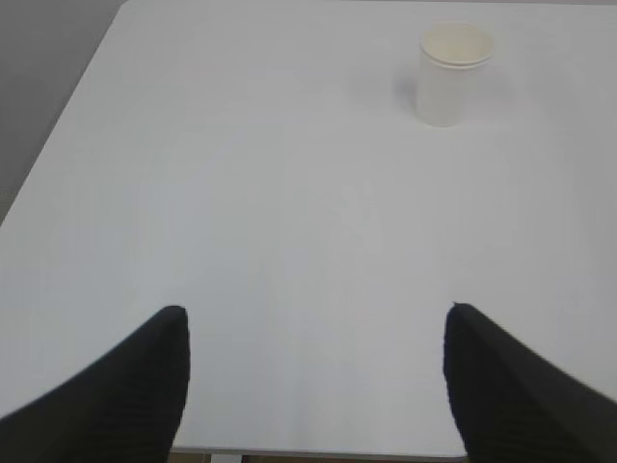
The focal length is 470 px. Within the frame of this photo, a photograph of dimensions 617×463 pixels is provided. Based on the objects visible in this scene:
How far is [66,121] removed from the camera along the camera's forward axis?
53.6 centimetres

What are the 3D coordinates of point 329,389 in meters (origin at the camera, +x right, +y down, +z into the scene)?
(0.015, 0.127, 0.350)

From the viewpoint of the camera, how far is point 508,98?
0.552 metres

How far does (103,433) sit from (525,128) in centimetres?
53.8

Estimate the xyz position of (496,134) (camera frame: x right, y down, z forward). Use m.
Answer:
(0.204, -0.088, 0.517)

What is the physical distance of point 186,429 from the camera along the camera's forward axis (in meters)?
0.334

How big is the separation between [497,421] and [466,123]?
48.3cm

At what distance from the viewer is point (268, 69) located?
0.592m

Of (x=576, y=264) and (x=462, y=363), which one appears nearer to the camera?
(x=462, y=363)

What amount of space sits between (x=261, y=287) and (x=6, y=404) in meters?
0.202

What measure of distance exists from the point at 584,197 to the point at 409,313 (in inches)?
8.66

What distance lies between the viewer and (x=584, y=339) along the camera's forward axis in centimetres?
37.1

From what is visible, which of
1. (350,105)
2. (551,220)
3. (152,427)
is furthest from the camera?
(350,105)

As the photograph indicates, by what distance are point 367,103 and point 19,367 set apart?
422 mm

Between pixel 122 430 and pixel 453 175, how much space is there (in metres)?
0.446

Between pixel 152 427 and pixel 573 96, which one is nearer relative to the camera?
pixel 152 427

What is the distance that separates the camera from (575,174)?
18.84 inches

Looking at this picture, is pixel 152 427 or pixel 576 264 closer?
pixel 152 427

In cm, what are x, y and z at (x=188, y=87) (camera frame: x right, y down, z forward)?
(-14.5, -15.4, 57.2)

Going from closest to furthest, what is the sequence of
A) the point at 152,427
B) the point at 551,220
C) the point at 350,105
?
the point at 152,427 < the point at 551,220 < the point at 350,105

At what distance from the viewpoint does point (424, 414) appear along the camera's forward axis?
1.111 feet

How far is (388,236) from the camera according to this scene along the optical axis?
1.423ft

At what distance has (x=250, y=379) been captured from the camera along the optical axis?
0.355 m
